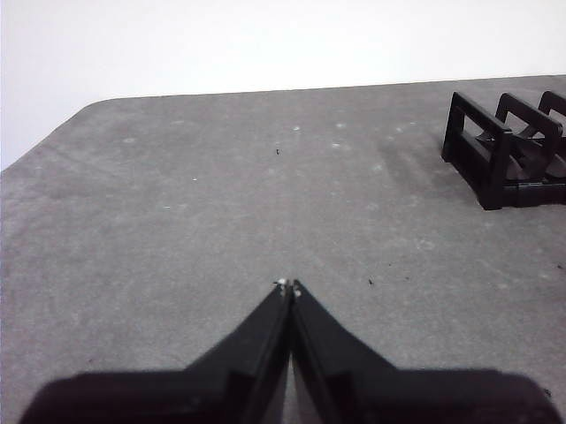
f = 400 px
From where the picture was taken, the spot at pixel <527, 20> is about 70.9 cm away.
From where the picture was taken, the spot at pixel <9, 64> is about 68.9 cm away.
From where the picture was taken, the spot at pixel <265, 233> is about 36.6 cm away.
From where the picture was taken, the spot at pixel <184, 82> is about 73.3 cm away.
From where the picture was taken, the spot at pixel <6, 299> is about 30.9 cm away.
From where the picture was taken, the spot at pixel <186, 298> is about 30.1 cm away.
